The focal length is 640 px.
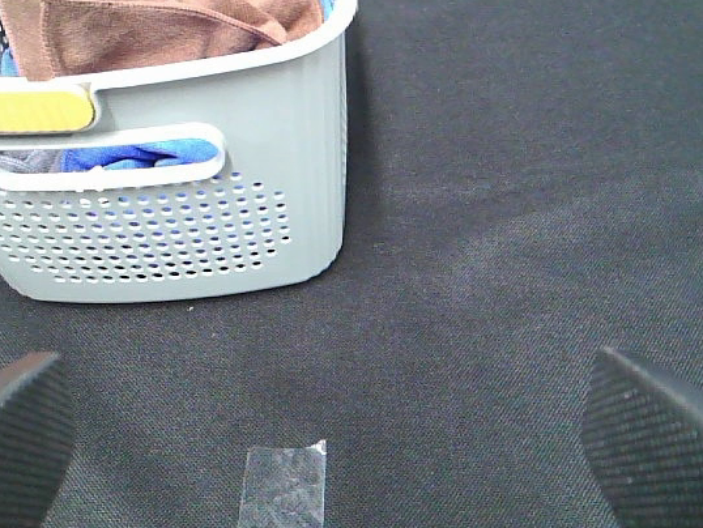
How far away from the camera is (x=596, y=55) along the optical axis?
0.57 m

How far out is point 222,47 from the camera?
0.46 meters

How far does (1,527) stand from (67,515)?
28.9 centimetres

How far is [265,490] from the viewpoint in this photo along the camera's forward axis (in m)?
0.36

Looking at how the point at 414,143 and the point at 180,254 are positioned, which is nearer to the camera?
the point at 180,254

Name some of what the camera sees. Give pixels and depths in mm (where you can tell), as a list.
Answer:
- towel (162,1): 462 mm
- blue cloth (135,153)
- yellow strip (0,109): 274 mm

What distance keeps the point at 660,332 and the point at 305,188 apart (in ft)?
0.77

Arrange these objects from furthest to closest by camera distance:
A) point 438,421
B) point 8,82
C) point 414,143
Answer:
point 414,143 → point 438,421 → point 8,82

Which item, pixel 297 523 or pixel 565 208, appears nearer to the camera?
pixel 297 523

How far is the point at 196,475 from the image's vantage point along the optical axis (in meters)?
0.36

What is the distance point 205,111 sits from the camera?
0.29m

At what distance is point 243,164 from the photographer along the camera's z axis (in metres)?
0.33

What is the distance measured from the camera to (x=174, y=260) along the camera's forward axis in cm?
38.6

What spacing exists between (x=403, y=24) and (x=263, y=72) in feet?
1.24

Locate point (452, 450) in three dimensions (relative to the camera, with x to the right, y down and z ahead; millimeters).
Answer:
(56, 102, 366)

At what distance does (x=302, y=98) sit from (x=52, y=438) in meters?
0.22

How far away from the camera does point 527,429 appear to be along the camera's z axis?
1.221 feet

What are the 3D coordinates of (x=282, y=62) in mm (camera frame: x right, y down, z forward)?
(-30, -89, 278)
